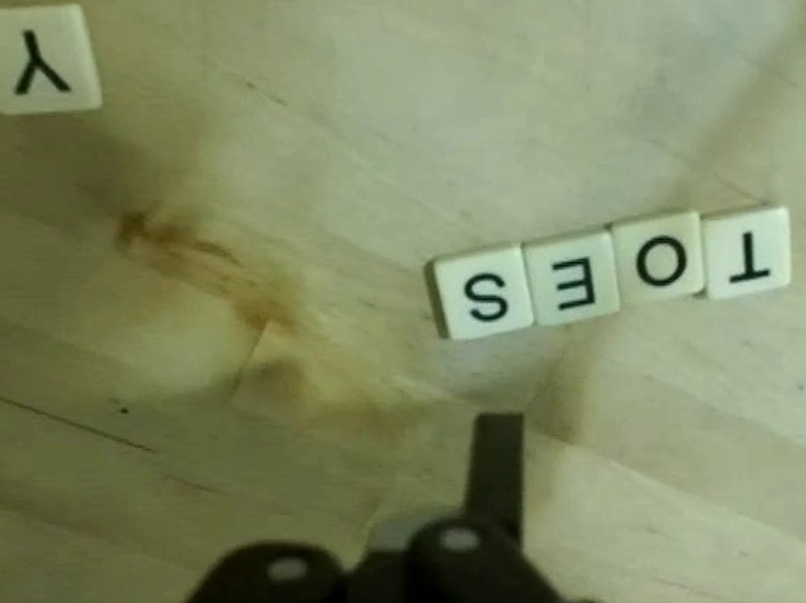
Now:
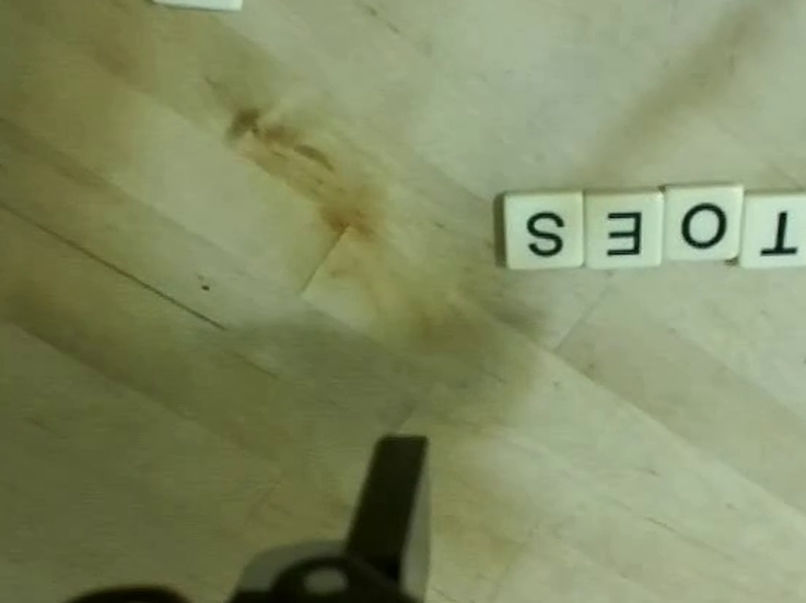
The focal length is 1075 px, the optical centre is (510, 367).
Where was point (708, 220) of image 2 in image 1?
[665, 253]
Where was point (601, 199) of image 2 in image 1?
[542, 250]
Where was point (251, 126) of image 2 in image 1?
[139, 230]
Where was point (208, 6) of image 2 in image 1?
[64, 109]
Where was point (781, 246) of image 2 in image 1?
[752, 269]
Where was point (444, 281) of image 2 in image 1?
[386, 364]
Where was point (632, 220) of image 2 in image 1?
[580, 267]
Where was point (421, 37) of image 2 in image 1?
[309, 104]
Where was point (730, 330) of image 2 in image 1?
[711, 366]
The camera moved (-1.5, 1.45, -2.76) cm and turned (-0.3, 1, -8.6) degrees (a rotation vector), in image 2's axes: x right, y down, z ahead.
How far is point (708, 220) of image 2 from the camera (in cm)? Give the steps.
In image 1: (665, 253)
Lens distortion: small
Corrected for the turn = (665, 253) rotated by (0.3, -1, 8.6) degrees = (662, 271)
Parallax in y = 271 − 220 = 51 px
Pixels from centre = 271 − 367 = -96 px
Depth = (focal length × move down − pixels from centre × move ahead) ÷ parallax = (1075 × 1.45 − (-96) × (-2.76)) ÷ 51 = (1558.75 − 264.96) ÷ 51 = 1293.79 ÷ 51 = 25.4 cm
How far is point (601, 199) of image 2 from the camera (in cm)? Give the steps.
In image 1: (542, 250)
Lens distortion: small
Corrected for the turn = (542, 250) rotated by (0.3, -1, 8.6) degrees = (541, 249)
Parallax in x = 541 − 601 = -60 px
Pixels from centre = 541 − 510 = 31 px
Depth = (focal length × move right − pixels from centre × move ahead) ÷ parallax = (1075 × (-1.5) − 31 × (-2.76)) ÷ (-60) = (-1612.5 − (-85.56)) ÷ (-60) = -1526.94 ÷ (-60) = 25.4 cm
